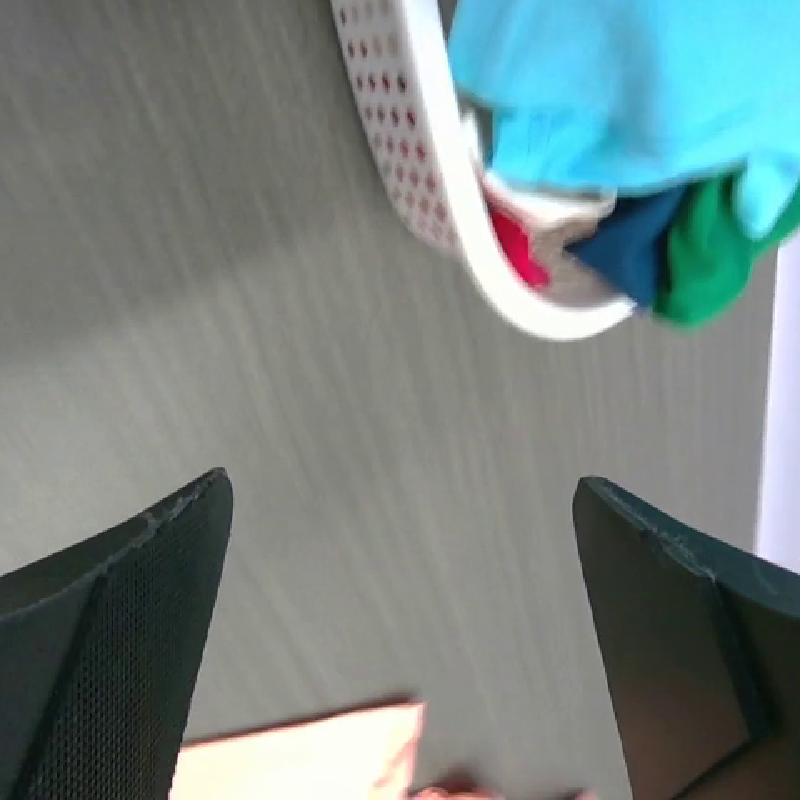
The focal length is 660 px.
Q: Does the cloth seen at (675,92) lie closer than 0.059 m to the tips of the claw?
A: No.
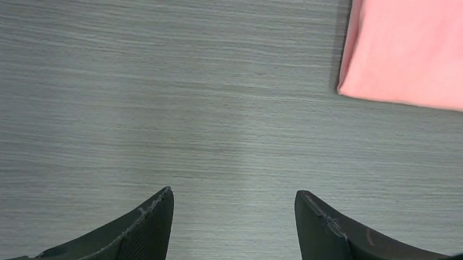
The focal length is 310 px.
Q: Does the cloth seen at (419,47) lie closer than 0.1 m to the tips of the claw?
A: No.
